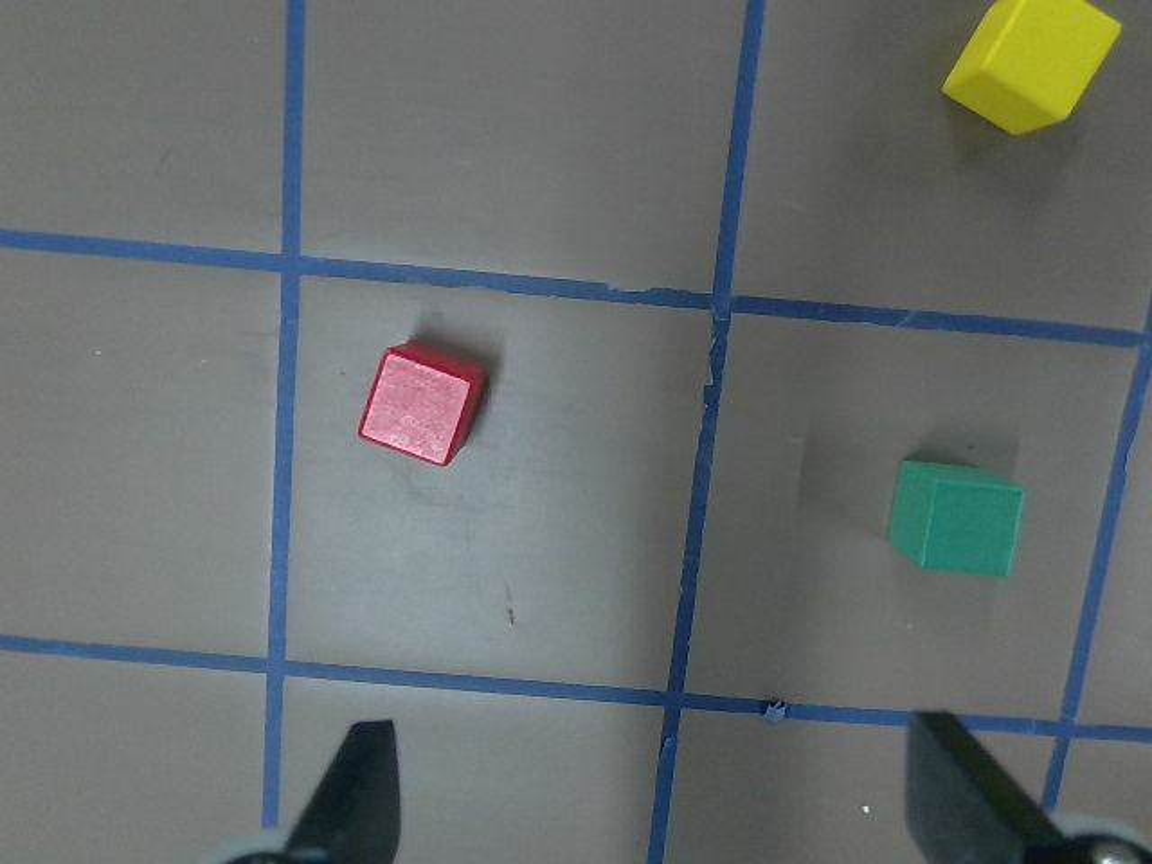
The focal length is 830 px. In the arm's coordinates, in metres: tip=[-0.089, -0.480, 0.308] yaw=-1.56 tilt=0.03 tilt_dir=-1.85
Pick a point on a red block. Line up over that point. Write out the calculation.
Red block: at (425, 391)
Where the gripper would land: (591, 468)
Gap right in the picture ≈ -0.084 m
Gap up in the picture ≈ 0.050 m
Picture right, in the arm's axes = (cos(yaw), sin(yaw)) = (cos(-1.56), sin(-1.56)) = (0.011, -1.000)
Picture up, in the arm's axes = (-sin(yaw), cos(yaw)) = (1.000, 0.011)
Move = gap right × picture right + gap up × picture up = -0.084 × (0.011, -1.000) + 0.050 × (1.000, 0.011) = (0.049, 0.085) m
Goal = tip + move = (-0.089, -0.480) + (0.049, 0.085) = (-0.040, -0.395) m
Distance to move = √(0.049² + 0.085²) = 0.098 m
Lined up already (within 0.02 m)? 0.098 ≥ 0.02, so no
